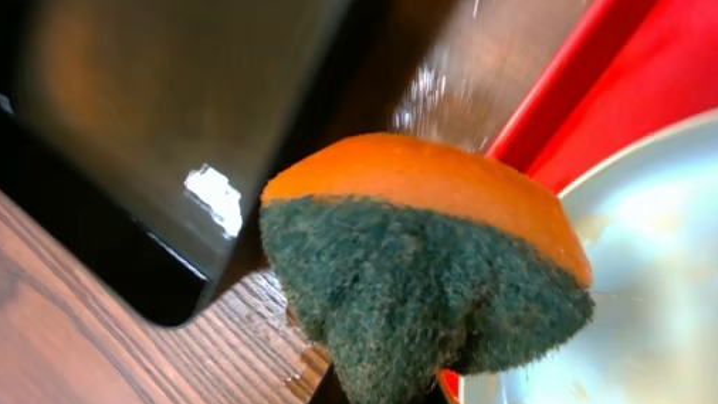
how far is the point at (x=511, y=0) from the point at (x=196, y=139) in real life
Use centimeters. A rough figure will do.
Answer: 13 centimetres
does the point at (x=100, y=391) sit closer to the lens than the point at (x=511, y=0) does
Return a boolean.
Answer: false
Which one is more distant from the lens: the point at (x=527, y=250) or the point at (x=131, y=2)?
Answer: the point at (x=131, y=2)
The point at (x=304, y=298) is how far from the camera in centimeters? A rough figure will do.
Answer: 7 centimetres
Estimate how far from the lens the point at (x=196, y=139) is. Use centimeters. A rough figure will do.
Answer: 20 centimetres
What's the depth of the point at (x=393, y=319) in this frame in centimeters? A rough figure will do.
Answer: 7 centimetres
